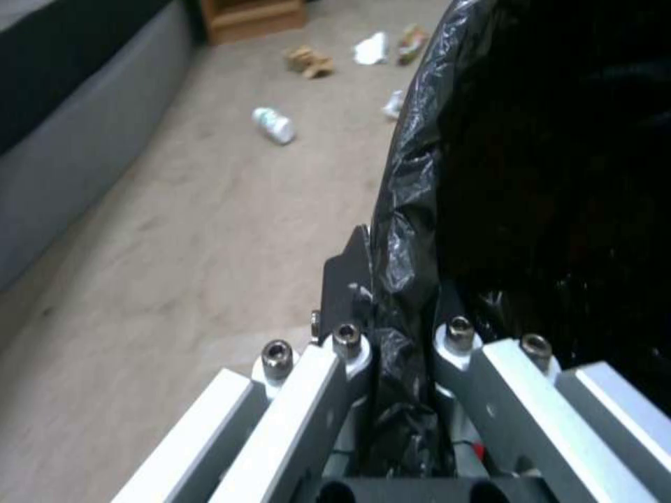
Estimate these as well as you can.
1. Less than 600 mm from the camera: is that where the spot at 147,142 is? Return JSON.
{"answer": false}
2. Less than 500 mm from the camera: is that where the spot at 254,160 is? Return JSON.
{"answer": false}
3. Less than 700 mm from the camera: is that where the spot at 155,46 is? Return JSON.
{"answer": false}
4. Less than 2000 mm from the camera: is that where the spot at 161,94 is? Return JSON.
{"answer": true}
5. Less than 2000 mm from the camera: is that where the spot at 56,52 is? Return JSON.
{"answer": true}
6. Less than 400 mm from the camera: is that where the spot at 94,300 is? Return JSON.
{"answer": false}
